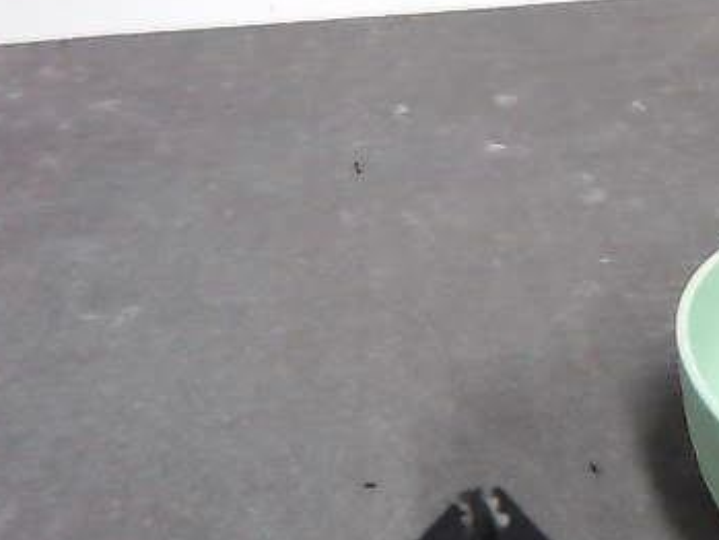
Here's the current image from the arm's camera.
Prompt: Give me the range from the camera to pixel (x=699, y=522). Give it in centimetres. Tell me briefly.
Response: The distance from the camera to pixel (x=699, y=522) is 27.2 cm.

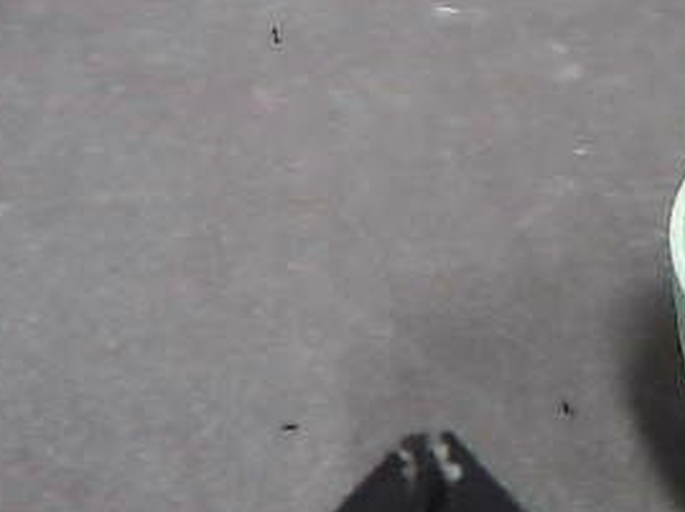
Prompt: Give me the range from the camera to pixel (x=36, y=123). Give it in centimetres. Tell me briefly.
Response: The distance from the camera to pixel (x=36, y=123) is 46.1 cm.

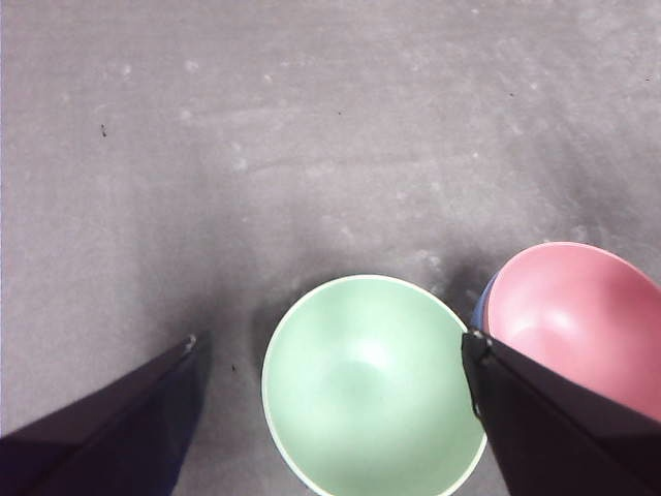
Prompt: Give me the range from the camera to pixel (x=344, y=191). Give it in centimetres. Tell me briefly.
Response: The distance from the camera to pixel (x=344, y=191) is 46.7 cm.

